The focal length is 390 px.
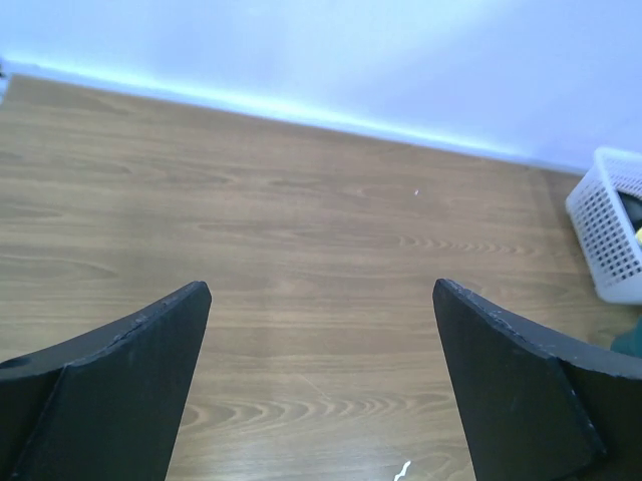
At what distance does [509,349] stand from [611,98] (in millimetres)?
724

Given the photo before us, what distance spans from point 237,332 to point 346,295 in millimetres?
142

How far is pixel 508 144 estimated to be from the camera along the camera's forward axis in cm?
70.7

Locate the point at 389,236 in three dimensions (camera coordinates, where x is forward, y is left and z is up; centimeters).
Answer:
(55.5, -9.2, 0.9)

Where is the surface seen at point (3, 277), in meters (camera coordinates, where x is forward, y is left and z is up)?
(0.400, 0.331, -0.035)

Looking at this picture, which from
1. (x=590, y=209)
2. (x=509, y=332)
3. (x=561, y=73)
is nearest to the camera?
(x=509, y=332)

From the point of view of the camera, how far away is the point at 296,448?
401 millimetres

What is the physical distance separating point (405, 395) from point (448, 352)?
1.173 feet

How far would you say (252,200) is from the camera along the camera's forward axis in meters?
0.521

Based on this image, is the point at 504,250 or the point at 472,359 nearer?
the point at 472,359

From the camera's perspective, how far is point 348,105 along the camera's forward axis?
1.998 ft

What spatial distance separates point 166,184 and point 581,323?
0.628 meters

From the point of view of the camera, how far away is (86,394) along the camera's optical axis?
7.3cm

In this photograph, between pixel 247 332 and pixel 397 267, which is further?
pixel 397 267

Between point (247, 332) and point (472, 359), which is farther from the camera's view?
point (247, 332)

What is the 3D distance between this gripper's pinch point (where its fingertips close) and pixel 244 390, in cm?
30.7

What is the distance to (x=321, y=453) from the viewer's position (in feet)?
1.333

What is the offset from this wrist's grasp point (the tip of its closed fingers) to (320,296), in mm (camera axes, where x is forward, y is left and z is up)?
(335, 3, -47)

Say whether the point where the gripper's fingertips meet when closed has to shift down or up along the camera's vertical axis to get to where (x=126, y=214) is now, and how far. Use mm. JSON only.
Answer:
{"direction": "up", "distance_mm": 52}

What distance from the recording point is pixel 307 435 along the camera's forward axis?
1.345 feet

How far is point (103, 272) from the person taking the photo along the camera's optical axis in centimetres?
42.9

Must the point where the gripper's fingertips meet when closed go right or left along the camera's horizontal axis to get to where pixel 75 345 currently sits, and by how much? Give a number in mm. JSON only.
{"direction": "left", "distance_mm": 53}

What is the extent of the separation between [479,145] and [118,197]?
58.4 cm

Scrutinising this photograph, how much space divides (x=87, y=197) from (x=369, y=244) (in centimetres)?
35.6

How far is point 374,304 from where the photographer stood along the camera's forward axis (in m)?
0.501

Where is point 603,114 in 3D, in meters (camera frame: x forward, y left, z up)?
(0.654, -0.471, 0.218)

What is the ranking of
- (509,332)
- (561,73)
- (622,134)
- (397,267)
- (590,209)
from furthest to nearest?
(622,134) → (590,209) → (561,73) → (397,267) → (509,332)
